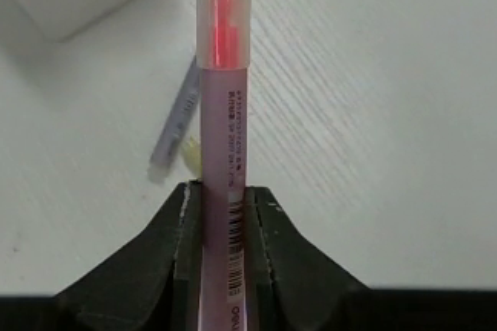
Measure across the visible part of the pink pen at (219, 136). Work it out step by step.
Physical size ≈ 1.0 cm
Endpoints: (201, 136), (246, 136)
Size in the image = 246 - 201 = 45 px
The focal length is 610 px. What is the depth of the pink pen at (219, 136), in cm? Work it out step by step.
Distance = focal length * physical size / size in the image = 610 * 1.0 / 45 = 13.6 cm
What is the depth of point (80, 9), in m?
0.334
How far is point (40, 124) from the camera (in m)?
0.337
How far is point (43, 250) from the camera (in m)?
0.316
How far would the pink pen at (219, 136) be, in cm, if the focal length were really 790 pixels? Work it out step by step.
Distance = focal length * physical size / size in the image = 790 * 1.0 / 45 = 17.6 cm
